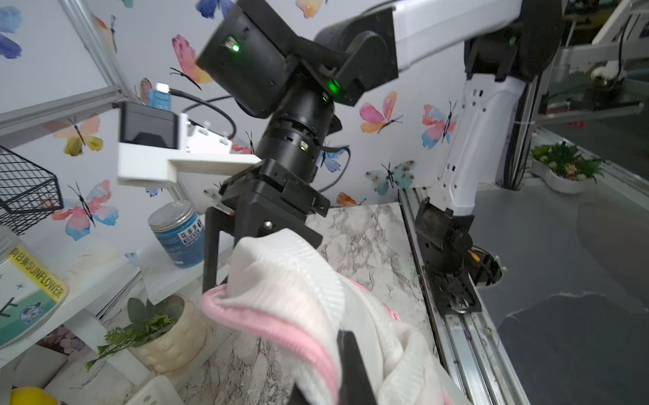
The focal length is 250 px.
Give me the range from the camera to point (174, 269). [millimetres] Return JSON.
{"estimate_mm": 403}
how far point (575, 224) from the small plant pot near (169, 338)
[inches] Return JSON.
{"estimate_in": 32.1}
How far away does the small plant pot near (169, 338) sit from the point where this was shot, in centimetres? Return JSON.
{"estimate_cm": 38.5}
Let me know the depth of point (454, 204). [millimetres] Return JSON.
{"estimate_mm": 382}
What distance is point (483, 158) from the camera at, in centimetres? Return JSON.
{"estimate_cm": 35.5}
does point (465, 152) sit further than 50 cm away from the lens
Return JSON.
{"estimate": false}
